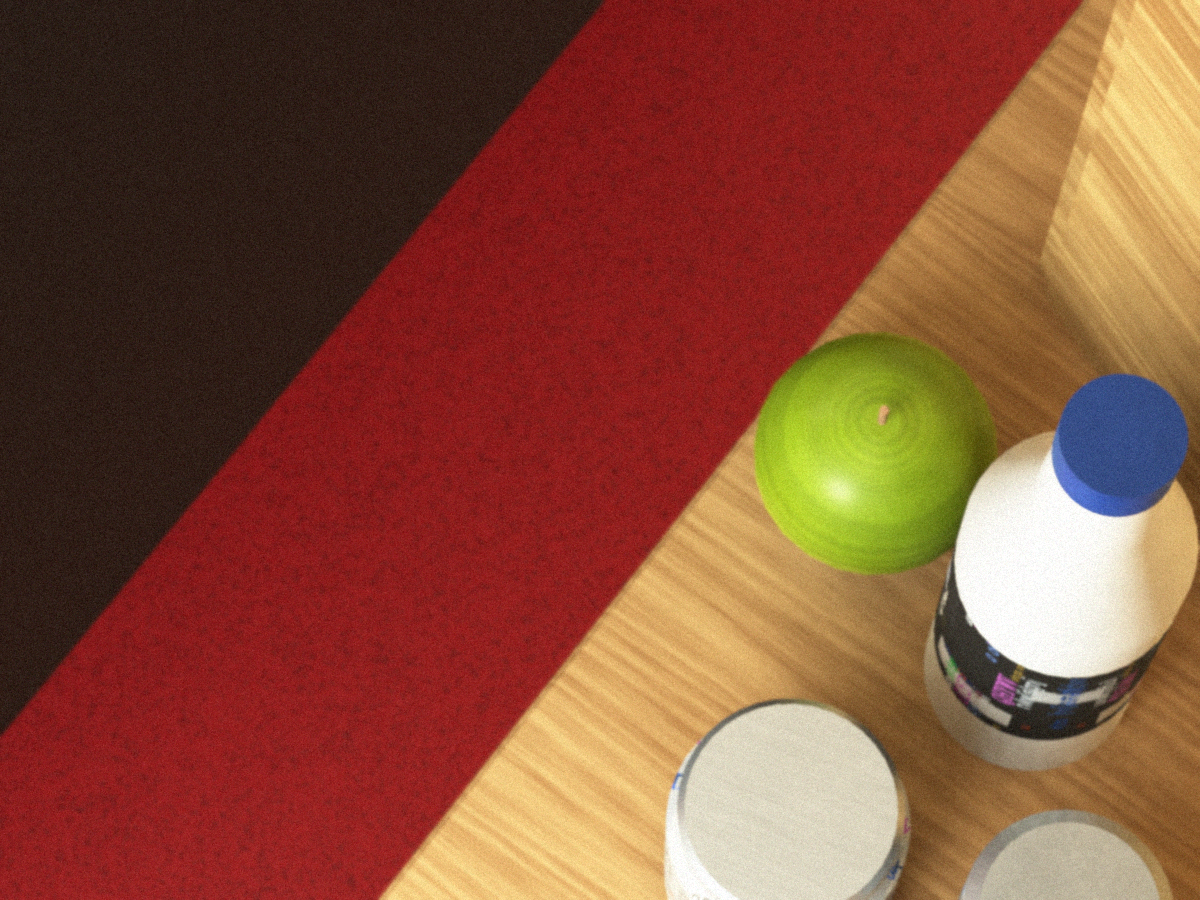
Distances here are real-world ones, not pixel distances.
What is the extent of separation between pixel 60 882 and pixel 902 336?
0.999 meters

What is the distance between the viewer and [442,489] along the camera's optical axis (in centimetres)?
208.0

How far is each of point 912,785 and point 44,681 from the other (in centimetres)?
98.8

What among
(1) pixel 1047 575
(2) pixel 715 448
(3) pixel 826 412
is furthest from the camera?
(2) pixel 715 448

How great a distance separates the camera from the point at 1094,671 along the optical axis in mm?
1021

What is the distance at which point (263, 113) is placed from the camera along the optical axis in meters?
1.779

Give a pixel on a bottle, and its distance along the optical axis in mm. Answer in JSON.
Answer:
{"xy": [1064, 579], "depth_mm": 979}

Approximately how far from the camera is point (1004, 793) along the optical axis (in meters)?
1.134

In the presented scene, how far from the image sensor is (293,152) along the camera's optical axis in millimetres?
1852

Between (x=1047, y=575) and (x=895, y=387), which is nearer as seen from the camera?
(x=1047, y=575)

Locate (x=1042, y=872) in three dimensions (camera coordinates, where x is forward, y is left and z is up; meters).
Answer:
(0.992, -0.110, -0.105)

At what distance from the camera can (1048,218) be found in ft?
3.883

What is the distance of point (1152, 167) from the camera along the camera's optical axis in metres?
1.022

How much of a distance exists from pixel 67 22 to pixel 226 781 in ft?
2.038

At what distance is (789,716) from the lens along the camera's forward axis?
3.426ft

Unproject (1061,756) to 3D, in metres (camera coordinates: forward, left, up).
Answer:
(1.122, -0.130, -0.086)

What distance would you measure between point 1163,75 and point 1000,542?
12.2cm

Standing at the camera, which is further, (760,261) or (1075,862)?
(760,261)
